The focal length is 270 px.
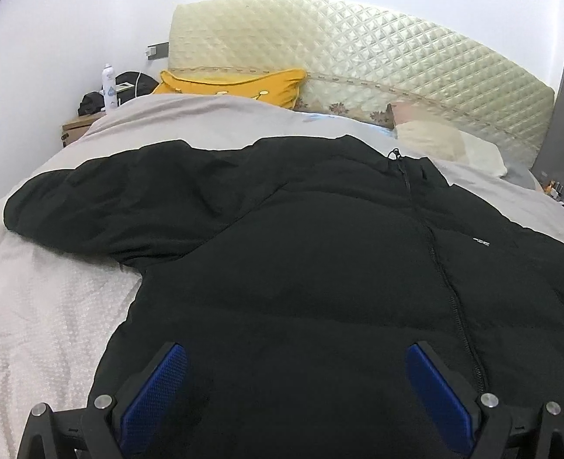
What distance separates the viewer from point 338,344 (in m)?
0.17

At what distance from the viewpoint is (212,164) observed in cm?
30.7

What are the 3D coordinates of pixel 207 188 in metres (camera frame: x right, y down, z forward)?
(-0.084, -0.048, 0.290)

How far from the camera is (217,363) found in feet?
0.51

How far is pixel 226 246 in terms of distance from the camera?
0.24 meters

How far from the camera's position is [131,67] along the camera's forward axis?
1.09 m

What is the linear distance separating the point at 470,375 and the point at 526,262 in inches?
10.63

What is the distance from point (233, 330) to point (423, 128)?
33.51 inches

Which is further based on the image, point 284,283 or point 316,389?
point 284,283

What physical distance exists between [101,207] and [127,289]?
0.11 m

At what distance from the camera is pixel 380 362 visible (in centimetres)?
15.4

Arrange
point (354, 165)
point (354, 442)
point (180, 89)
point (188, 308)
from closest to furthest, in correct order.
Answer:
point (354, 442), point (188, 308), point (354, 165), point (180, 89)

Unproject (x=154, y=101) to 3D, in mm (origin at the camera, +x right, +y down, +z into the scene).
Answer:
(-413, -428, 725)

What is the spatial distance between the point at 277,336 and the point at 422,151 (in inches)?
28.80

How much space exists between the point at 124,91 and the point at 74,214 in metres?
1.06

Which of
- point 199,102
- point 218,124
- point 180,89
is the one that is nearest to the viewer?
point 218,124

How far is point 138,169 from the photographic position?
0.29 meters

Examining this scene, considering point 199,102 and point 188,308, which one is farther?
point 199,102

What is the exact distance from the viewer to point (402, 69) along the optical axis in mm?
824

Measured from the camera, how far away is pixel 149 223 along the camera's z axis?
25.0 centimetres

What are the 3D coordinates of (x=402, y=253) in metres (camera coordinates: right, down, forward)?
(0.116, 0.021, 0.240)

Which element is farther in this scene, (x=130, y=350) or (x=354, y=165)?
(x=354, y=165)

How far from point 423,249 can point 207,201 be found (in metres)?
0.23
